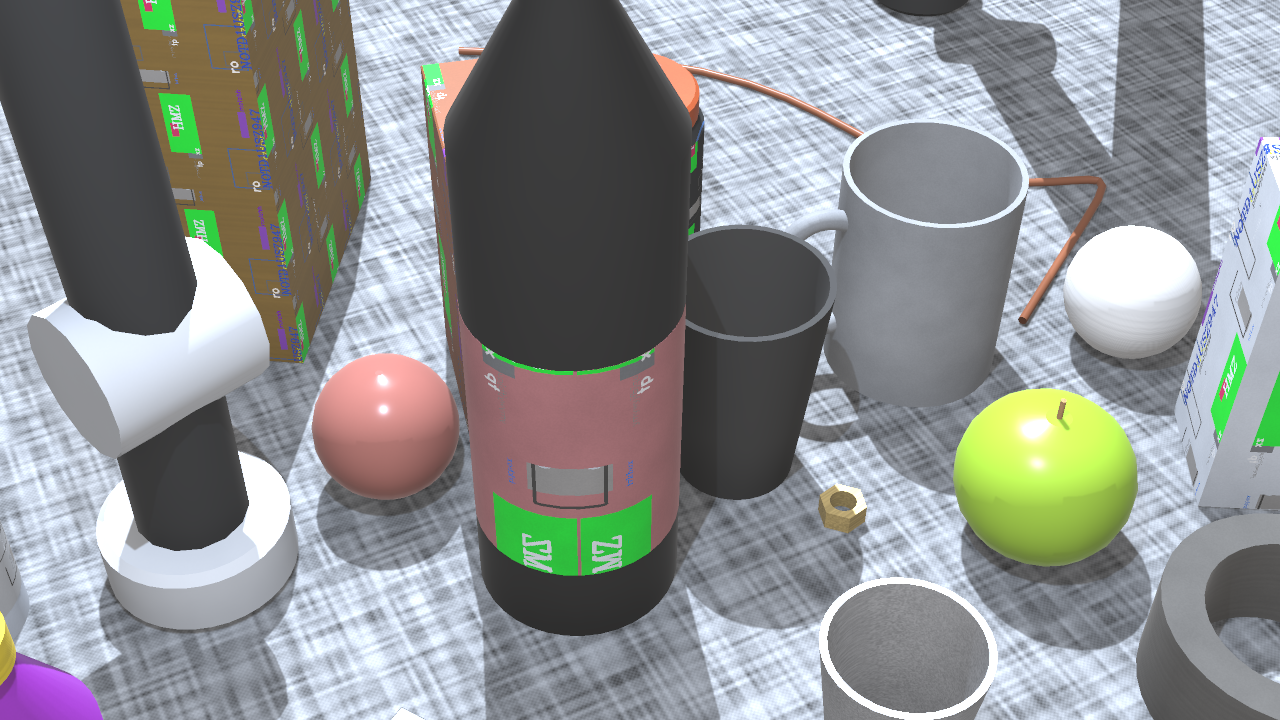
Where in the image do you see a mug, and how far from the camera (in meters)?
(917, 272), 0.760 meters

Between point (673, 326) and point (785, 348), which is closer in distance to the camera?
point (673, 326)

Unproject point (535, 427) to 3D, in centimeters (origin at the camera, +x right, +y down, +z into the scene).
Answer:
(-4.0, 2.6, 62.8)

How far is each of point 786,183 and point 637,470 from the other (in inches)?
13.50

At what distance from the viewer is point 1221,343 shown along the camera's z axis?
745 millimetres

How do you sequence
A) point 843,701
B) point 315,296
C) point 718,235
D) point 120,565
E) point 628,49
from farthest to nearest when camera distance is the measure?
point 315,296, point 718,235, point 120,565, point 843,701, point 628,49

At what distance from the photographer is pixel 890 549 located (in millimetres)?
748

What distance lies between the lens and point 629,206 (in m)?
0.562

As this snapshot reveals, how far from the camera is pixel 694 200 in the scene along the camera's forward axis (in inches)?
33.29

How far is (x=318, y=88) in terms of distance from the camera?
2.709ft

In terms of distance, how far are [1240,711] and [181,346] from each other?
42.7 cm

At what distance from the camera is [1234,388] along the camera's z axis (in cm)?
72.4

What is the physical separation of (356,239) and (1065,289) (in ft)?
1.244

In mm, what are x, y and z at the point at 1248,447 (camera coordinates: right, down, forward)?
(272, 39, 741)

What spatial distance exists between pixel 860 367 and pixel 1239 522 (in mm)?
196

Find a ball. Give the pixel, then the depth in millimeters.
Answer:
[1132, 292], 799 millimeters

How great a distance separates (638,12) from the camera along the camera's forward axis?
3.575ft

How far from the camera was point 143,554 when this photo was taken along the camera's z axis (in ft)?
2.285

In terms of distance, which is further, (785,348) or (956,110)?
(956,110)
